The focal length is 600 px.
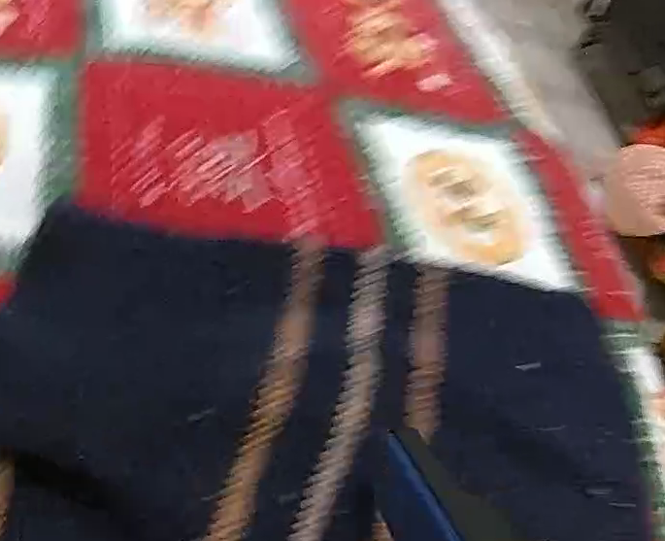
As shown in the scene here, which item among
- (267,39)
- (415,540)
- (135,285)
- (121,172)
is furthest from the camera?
(267,39)

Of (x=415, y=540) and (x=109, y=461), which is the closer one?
(x=415, y=540)

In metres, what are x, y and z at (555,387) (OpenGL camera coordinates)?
(0.071, -0.035, -0.176)

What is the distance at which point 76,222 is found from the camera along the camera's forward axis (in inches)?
5.89

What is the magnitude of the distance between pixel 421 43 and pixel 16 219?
214 millimetres

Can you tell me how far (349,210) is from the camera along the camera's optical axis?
0.195m

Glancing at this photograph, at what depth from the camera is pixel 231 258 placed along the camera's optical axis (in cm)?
15.9

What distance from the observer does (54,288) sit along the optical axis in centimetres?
13.7

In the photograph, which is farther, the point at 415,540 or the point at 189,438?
the point at 189,438

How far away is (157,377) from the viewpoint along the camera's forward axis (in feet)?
0.429

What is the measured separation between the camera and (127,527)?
112mm

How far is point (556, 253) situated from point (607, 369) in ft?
0.176

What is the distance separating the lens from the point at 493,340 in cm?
18.1

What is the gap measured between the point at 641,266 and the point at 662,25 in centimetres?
71.3

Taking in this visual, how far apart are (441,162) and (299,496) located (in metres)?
0.145

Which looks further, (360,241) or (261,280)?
(360,241)

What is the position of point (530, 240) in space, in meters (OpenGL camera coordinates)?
(0.078, 0.011, -0.224)

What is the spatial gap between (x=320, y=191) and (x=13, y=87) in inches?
4.39

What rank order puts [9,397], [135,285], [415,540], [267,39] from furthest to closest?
[267,39] → [135,285] → [9,397] → [415,540]

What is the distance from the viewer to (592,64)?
5.691ft

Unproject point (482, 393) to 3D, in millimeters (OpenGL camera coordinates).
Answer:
(44, -34, -166)

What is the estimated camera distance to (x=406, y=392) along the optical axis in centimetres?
15.8

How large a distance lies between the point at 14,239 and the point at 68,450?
0.215 ft
